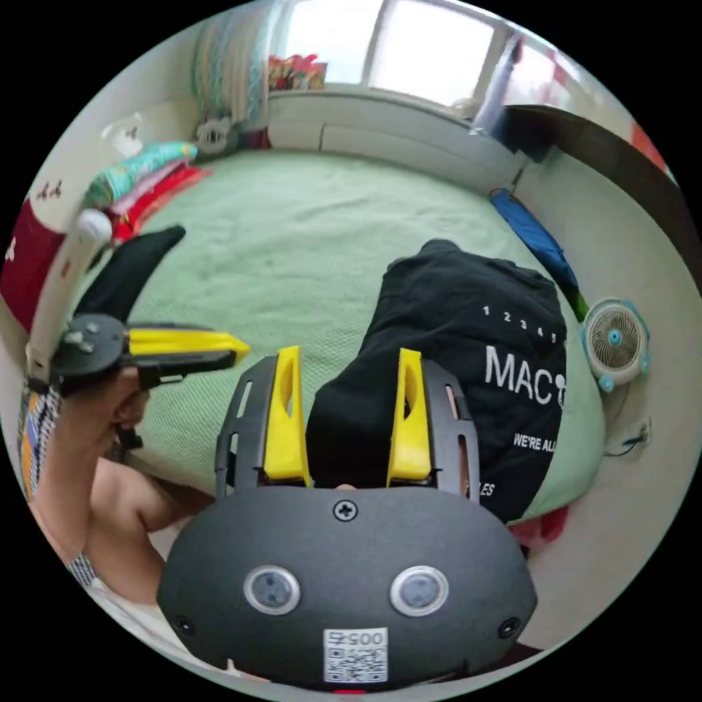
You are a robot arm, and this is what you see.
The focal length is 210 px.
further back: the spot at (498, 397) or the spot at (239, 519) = The spot at (498, 397)
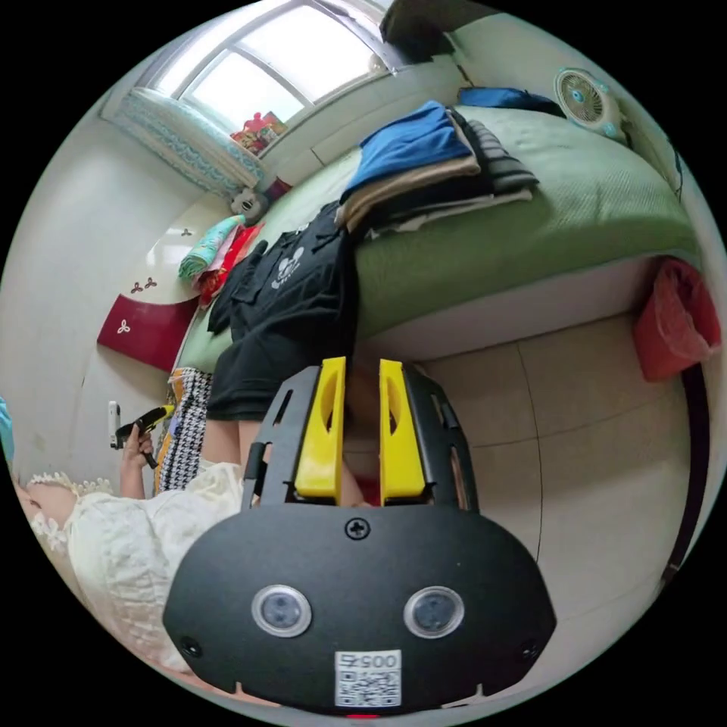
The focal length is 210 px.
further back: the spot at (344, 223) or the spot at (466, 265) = The spot at (344, 223)
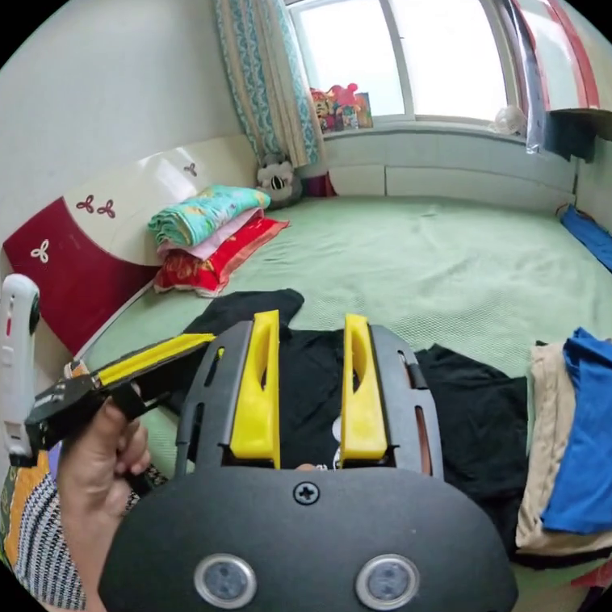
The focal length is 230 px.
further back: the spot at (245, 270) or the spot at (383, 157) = The spot at (383, 157)
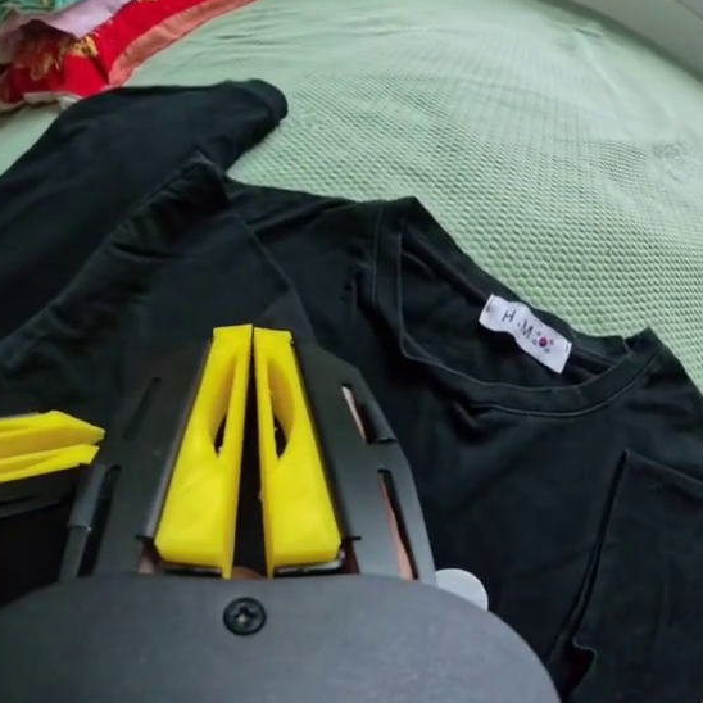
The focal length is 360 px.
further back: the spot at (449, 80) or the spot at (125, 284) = The spot at (449, 80)
